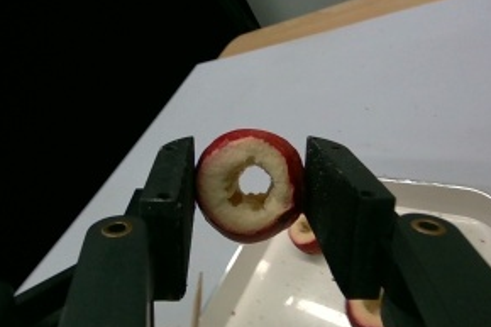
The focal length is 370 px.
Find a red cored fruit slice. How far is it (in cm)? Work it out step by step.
Position in the image: (248, 216)
Edge pixels: (248, 129), (248, 243)
Apparent span = 243 - 129 = 114 px
Physical span ≈ 2.5 cm
Depth = focal length × physical span / apparent span = 370 × 2.5 / 114 = 8.1 cm
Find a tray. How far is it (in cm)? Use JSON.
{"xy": [276, 302], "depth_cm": 22.8}
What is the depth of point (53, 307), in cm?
6.1
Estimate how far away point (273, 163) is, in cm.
8.0
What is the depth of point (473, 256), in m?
0.057
